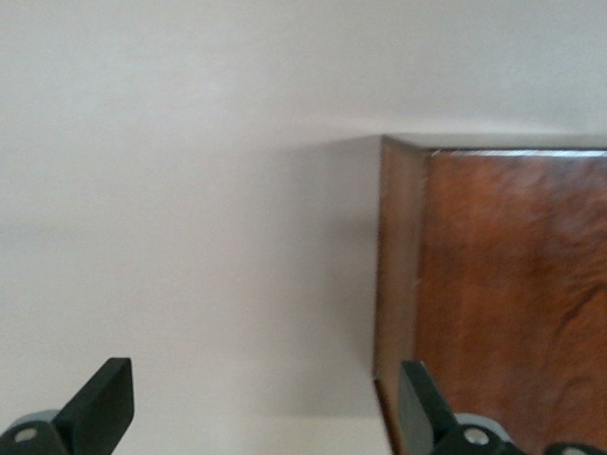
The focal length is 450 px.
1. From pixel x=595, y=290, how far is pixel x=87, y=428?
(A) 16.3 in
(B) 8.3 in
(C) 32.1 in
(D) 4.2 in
A
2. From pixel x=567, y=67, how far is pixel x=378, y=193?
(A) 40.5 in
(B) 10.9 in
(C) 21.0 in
B
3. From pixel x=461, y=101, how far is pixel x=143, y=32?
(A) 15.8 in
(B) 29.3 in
A
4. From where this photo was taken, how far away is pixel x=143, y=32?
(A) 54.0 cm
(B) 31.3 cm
A
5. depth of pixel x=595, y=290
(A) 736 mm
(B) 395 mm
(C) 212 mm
B
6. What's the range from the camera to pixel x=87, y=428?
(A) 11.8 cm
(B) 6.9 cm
A
